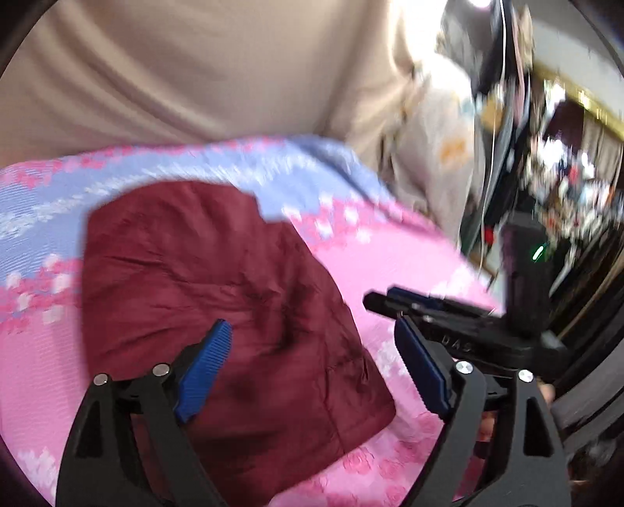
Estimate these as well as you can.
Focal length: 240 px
point (126, 159) depth (from camera) ... 38.4cm
range to point (232, 179) ... 47.7cm
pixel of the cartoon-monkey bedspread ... not in view
viewer distance to the floral bedspread @ (390, 257) ... 45.6cm
